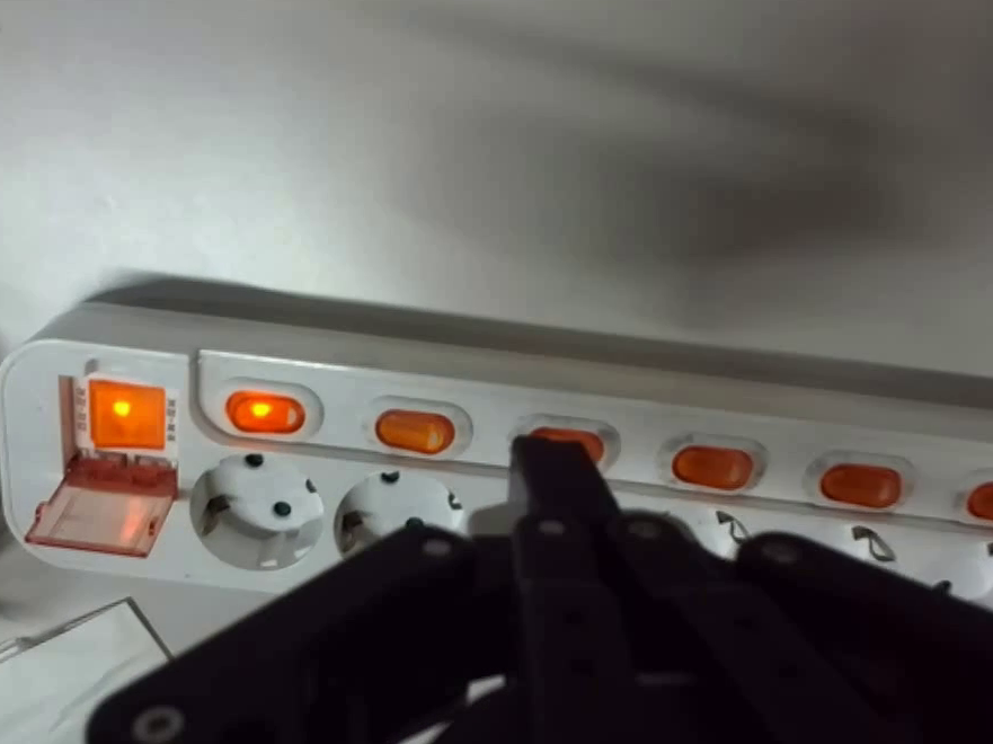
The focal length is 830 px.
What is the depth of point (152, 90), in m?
0.234
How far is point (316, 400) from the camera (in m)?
0.230
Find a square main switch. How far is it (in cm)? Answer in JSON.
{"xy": [126, 413], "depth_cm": 23.5}
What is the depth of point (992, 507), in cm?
23.4
